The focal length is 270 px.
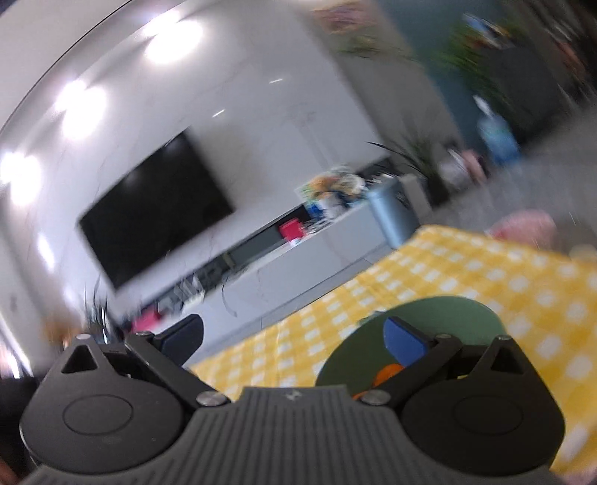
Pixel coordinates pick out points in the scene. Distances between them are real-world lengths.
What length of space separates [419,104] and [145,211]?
7.357ft

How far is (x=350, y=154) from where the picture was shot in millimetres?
1910

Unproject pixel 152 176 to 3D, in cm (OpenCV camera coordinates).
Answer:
(-98.6, -52.3, 172.5)

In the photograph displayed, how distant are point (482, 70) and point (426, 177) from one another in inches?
48.66

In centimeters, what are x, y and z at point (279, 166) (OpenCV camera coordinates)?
(-10.2, -58.8, 188.5)

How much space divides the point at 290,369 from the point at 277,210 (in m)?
1.586

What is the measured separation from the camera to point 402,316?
30.6cm

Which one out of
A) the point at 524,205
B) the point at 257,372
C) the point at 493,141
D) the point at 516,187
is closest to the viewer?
the point at 257,372

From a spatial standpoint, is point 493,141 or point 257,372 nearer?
point 257,372

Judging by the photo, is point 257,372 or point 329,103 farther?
point 329,103

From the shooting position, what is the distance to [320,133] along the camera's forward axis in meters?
1.864

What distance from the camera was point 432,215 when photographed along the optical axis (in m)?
1.747

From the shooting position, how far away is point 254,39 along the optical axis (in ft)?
5.458

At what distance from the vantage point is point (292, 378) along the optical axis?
416mm

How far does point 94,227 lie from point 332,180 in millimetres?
1820

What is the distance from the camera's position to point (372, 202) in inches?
62.15

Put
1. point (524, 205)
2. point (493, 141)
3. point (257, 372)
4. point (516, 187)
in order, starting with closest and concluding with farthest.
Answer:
point (257, 372)
point (524, 205)
point (516, 187)
point (493, 141)

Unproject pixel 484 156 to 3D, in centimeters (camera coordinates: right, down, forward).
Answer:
(163.5, -81.6, 190.0)

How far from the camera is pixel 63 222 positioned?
1.773 m

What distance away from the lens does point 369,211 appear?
5.652ft

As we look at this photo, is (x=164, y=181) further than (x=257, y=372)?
Yes

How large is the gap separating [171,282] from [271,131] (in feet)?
4.346

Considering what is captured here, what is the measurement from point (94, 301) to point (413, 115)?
3.033 meters
